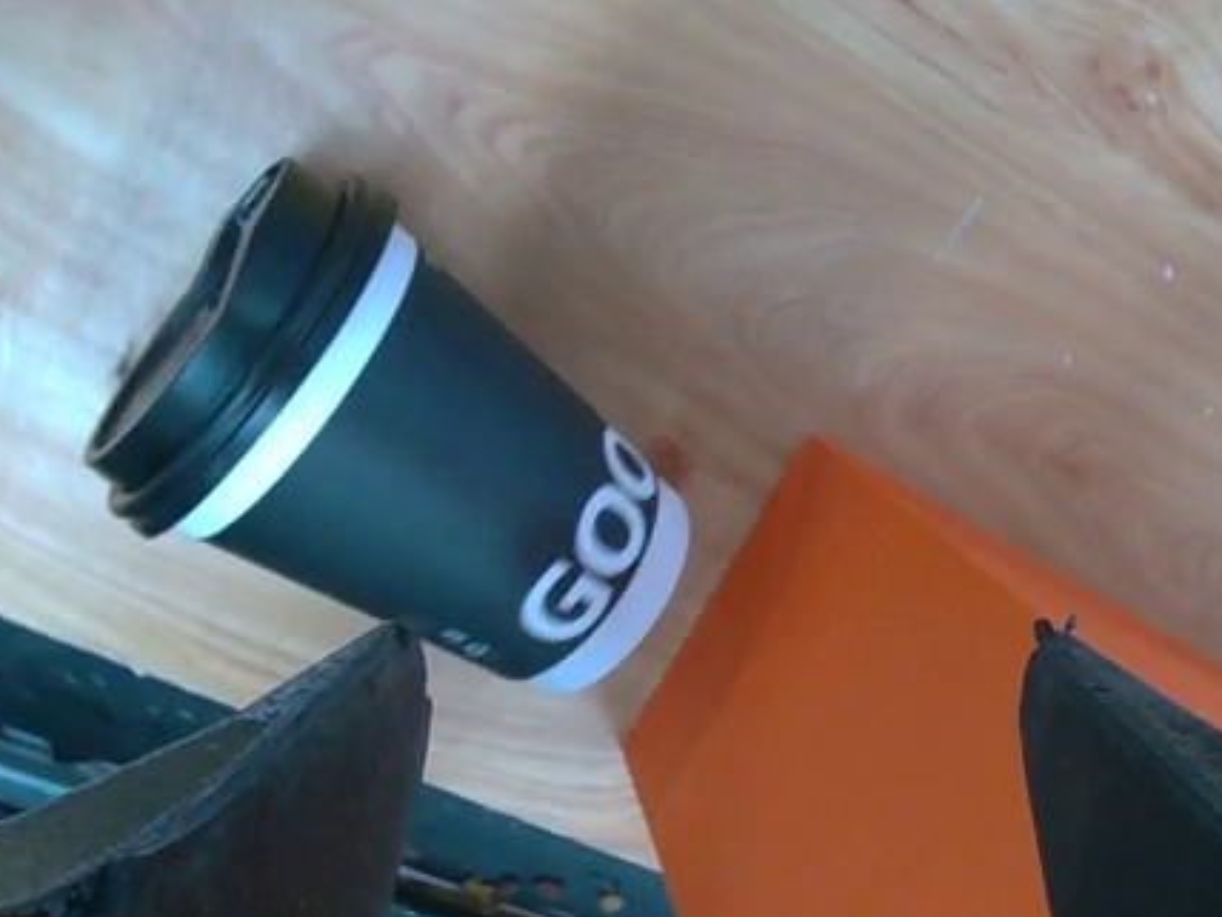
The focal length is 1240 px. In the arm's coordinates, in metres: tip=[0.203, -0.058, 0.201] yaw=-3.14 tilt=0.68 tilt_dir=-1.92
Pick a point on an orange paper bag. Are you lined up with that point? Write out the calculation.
Orange paper bag: pixel (897, 872)
Going straight down, the gripper lands at: (567, 449)
Error right in the picture: about 0.049 m
Error up in the picture: about -0.067 m
Picture right, in the arm's axes = (cos(yaw), sin(yaw)) = (cos(-3.14), sin(-3.14)) = (-1.000, -0.002)
Picture up, in the arm's axes = (-sin(yaw), cos(yaw)) = (0.002, -1.000)
Move = error right * picture right + error up * picture up = 0.049 * (-1.000, -0.002) + (-0.067) * (0.002, -1.000) = (-0.049, 0.067) m
New position = tip + move = (0.203, -0.058) + (-0.049, 0.067) = (0.154, 0.009) m
Length of the move = sqrt((-0.049)^2 + 0.067^2) = 0.083 m
Lined up (within 0.02 m)? 0.083 >= 0.02, so no
